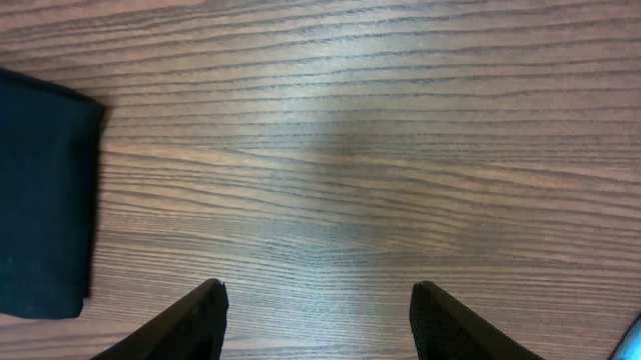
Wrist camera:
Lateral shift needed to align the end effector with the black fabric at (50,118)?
left 19.6 cm

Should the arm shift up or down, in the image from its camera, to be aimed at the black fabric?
up

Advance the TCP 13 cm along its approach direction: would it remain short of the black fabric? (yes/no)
yes

